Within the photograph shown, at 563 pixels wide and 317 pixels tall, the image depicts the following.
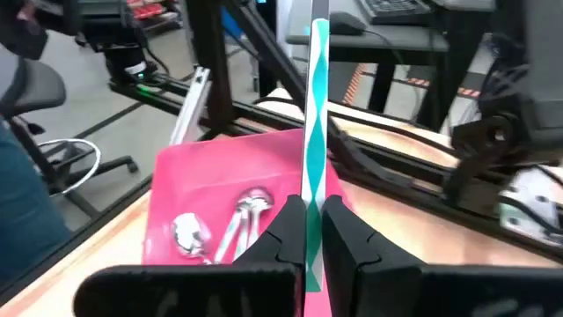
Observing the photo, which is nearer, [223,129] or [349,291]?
[349,291]

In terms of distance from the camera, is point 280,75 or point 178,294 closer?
point 178,294

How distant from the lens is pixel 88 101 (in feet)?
6.456

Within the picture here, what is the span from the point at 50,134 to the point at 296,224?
6.952ft

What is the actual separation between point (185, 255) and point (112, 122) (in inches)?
74.63

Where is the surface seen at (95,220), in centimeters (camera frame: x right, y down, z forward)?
(-22.0, 7.0, 32.8)

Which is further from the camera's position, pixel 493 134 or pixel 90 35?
pixel 90 35

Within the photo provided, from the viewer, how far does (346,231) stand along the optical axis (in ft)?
0.249

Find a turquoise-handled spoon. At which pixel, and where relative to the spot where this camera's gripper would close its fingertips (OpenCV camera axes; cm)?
[314, 114], offset (-0.1, -3.4, -1.3)

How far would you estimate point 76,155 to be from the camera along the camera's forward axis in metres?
1.478

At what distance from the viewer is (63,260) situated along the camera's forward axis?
11.59 inches

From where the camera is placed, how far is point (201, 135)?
1.433 feet

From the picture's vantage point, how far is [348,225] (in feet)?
0.258

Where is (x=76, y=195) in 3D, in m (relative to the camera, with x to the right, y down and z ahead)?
(-0.972, 0.163, 1.312)

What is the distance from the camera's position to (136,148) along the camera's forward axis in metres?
1.659

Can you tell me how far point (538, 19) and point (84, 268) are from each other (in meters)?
0.483

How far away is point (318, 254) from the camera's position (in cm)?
9.4
